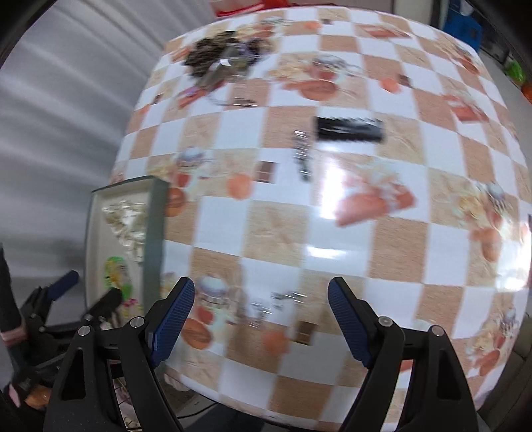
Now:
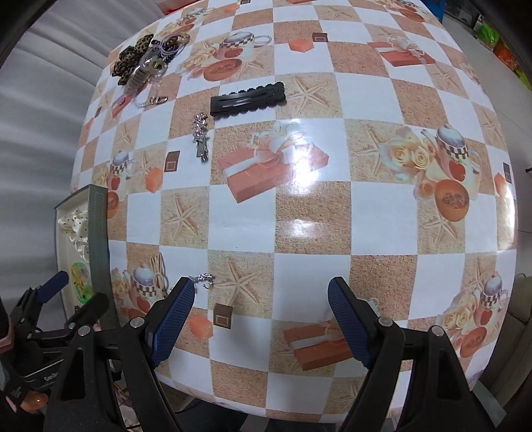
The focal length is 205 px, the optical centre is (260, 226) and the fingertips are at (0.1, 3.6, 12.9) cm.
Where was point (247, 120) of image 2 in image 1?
[348, 149]
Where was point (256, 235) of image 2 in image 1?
[351, 259]
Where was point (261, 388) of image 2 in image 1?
[320, 401]
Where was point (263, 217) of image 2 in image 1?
[360, 244]
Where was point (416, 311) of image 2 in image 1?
[457, 332]
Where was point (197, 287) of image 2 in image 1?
[282, 304]
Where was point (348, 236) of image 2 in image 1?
[423, 268]
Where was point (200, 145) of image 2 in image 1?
[300, 162]
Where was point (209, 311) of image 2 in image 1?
[290, 328]
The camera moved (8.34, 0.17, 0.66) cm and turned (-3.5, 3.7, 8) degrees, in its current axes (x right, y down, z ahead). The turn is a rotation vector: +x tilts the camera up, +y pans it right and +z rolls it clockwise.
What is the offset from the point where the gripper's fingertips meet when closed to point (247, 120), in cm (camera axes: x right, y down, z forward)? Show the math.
Match in image 1: (348, 149)
Lens distortion: too large to triangulate
Estimated depth ≈ 18.8 cm
Right of the camera ≈ -1.4 cm
Down from the camera ≈ -10.8 cm
From the fingertips = (right, down, depth) − fingertips = (-1.4, -10.8, 18.8) − (0.1, 3.6, 12.9) = (-1.5, -14.4, 5.9) cm
Is that point where the fingertips would close? no
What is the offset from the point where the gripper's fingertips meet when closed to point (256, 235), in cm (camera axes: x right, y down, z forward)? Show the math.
Match in image 1: (351, 259)
Lens distortion: too large to triangulate
Estimated depth ≈ 18.2 cm
Right of the camera = (x − centre x) × depth / focal length = (256 − 260) × 18.2 / 205 = -0.4 cm
Down from the camera = (y − centre y) × depth / focal length = (235 − 226) × 18.2 / 205 = 0.8 cm
From the fingertips = (right, down, depth) − fingertips = (-0.4, 0.8, 18.2) − (0.1, 3.6, 12.9) = (-0.5, -2.8, 5.3) cm
Is that point where the fingertips would close? no
